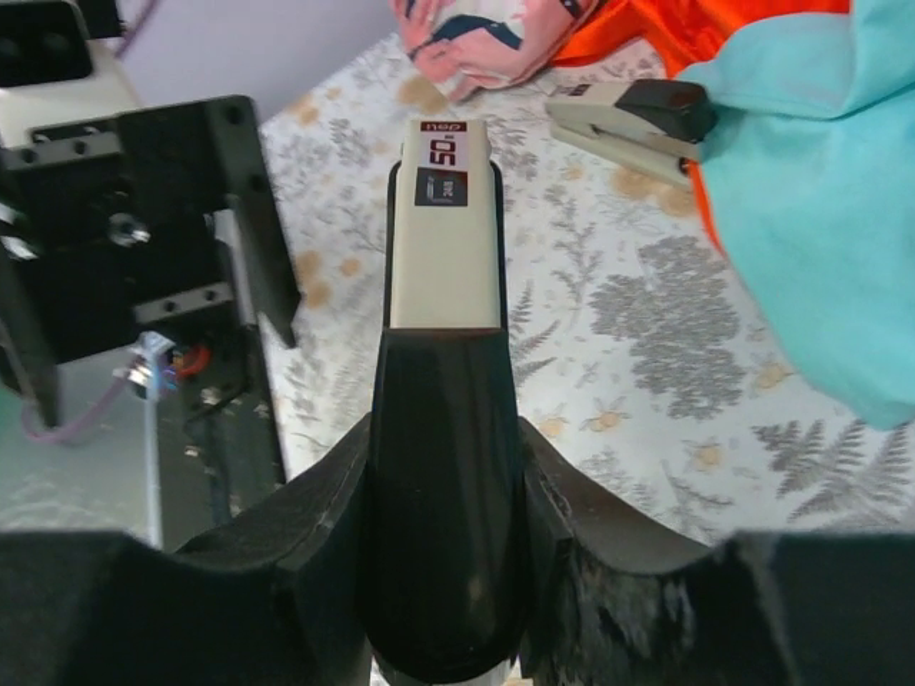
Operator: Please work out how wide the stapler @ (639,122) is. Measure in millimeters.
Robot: approximately 65 millimetres
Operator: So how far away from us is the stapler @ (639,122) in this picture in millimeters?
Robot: approximately 413 millimetres
